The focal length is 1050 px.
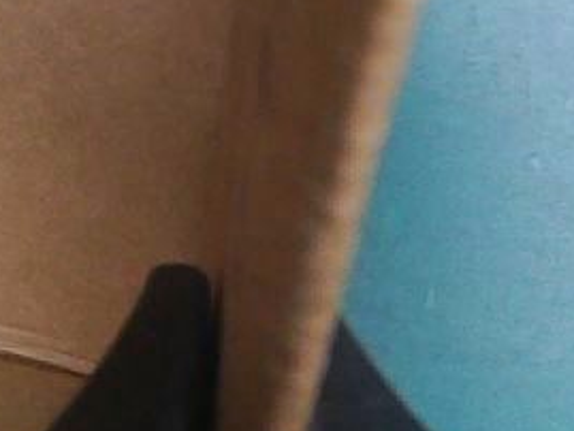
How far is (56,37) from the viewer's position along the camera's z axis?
18.9 cm

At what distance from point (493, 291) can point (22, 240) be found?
4.68 inches

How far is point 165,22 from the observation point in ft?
0.618

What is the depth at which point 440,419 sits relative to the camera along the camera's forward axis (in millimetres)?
273

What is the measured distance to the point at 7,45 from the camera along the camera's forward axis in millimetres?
190

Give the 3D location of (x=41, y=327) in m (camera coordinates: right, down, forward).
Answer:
(-0.048, 0.022, 0.210)

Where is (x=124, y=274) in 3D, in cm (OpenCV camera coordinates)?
(-3.1, 1.1, 20.5)

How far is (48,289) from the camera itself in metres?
0.207

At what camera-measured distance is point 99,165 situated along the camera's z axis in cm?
19.8

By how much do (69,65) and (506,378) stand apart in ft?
0.454

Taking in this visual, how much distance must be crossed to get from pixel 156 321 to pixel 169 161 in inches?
3.76

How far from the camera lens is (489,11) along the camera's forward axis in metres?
0.252

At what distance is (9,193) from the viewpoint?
7.88 inches

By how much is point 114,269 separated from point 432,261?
3.57 inches

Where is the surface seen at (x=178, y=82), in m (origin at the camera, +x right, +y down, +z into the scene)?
(-0.020, -0.024, 0.192)

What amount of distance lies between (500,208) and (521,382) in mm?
43

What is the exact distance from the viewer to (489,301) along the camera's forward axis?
0.266m
